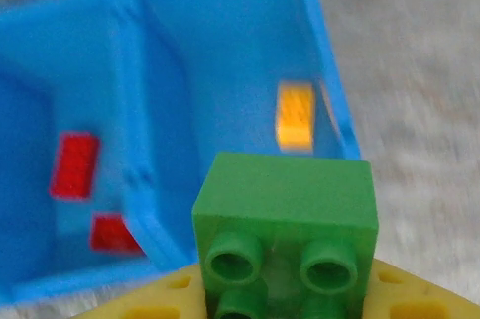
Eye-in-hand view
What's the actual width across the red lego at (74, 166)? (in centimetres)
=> 3.7 cm
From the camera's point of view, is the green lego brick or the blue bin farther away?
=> The blue bin
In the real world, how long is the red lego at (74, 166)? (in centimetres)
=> 6.7 cm
